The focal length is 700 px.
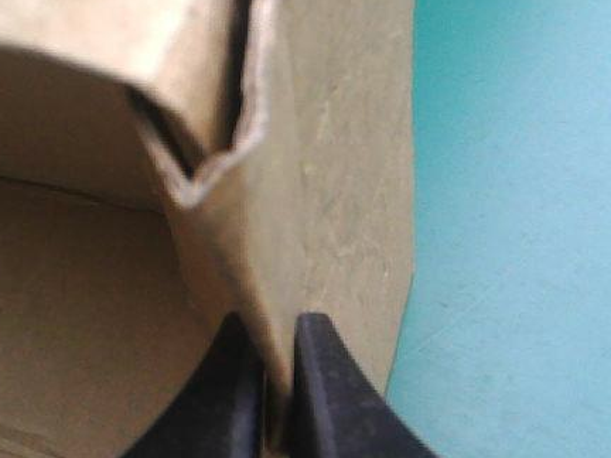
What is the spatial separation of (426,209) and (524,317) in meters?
0.054

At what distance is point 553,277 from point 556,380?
38 mm

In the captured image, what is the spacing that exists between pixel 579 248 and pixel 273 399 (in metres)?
0.189

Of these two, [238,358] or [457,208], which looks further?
[457,208]

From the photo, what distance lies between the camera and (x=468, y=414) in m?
0.236

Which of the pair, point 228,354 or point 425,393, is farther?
point 425,393

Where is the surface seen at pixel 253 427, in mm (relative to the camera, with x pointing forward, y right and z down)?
(88, -6, 24)

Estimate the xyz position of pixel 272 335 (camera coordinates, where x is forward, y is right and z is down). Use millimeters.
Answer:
(101, -5, 15)

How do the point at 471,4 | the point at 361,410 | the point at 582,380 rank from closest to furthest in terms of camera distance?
the point at 361,410 → the point at 582,380 → the point at 471,4

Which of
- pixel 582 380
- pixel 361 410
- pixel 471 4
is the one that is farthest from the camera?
pixel 471 4

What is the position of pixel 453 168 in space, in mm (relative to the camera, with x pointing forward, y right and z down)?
(285, 60, -24)

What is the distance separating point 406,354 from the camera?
9.76 inches

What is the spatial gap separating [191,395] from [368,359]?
10.7 cm

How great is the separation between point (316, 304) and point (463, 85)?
0.208m

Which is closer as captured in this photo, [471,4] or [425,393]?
[425,393]

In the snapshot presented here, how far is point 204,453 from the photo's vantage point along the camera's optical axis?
7.8 cm

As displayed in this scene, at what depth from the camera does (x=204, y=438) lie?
8.1 cm

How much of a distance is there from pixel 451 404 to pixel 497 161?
3.99 inches

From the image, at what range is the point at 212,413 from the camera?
0.087 metres

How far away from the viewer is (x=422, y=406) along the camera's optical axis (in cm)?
23.8

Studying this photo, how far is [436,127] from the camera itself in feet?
0.972

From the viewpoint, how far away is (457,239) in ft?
0.882

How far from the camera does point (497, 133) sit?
29.2 centimetres
